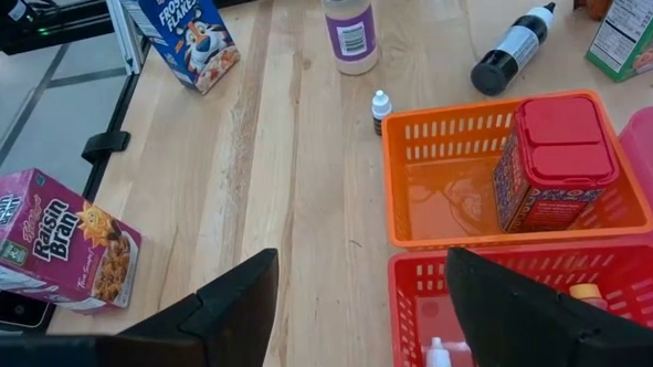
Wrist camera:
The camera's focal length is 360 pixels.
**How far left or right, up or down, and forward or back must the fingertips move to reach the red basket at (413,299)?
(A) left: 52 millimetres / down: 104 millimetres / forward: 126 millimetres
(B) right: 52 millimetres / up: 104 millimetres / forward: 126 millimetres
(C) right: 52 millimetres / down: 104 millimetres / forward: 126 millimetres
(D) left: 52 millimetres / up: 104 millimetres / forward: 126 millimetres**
C

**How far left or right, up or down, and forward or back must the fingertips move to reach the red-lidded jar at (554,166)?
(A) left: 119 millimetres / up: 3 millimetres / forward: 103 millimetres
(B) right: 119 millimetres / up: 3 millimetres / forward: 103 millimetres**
B

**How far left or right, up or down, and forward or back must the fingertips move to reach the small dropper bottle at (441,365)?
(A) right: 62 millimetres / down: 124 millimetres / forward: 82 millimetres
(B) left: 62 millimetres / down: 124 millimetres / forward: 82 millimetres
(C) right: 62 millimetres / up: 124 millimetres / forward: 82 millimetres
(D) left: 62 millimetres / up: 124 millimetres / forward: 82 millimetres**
A

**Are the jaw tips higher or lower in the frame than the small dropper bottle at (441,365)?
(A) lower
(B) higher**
B

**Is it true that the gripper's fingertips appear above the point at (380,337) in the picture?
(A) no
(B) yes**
B

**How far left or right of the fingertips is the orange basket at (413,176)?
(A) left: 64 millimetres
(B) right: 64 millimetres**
B

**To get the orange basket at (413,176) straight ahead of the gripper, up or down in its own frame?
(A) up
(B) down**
B

